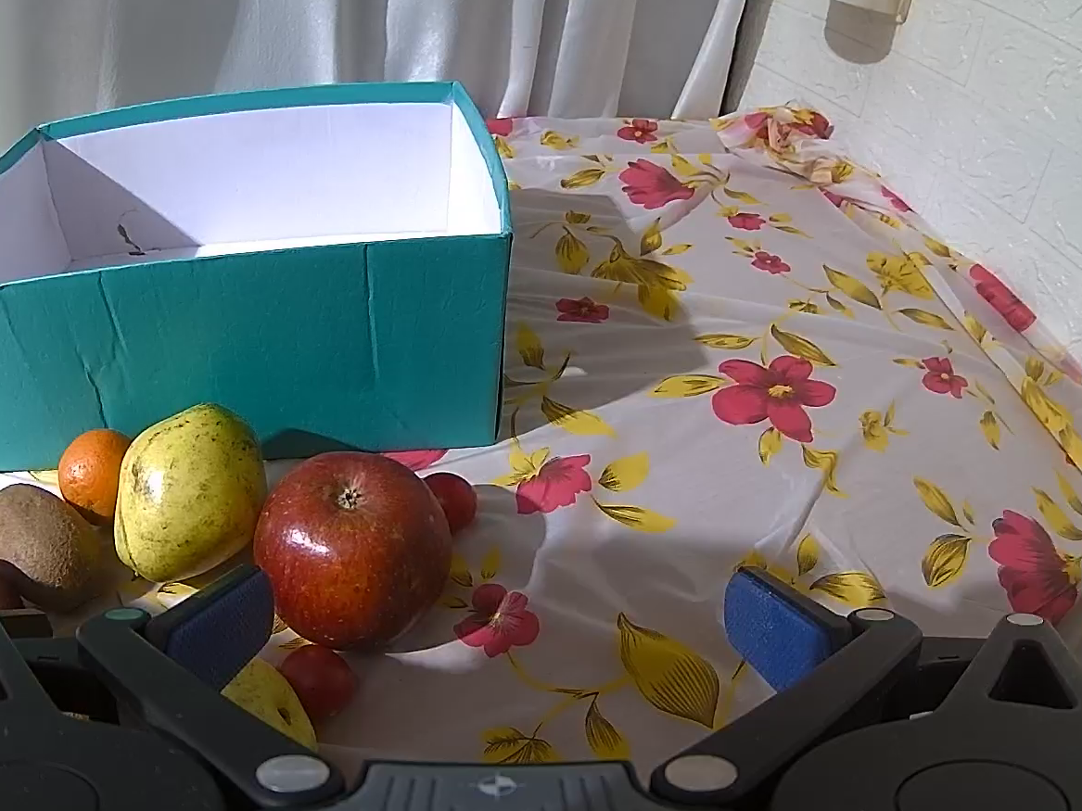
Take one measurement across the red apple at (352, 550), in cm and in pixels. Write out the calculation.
True span: about 6.6 cm
Edge pixels: (288, 473), (412, 622)
Apparent span = sqrt((412 - 288)^2 + (622 - 473)^2) = 194 px
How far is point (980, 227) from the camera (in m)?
0.456
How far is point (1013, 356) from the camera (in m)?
0.394
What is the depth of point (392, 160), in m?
0.425
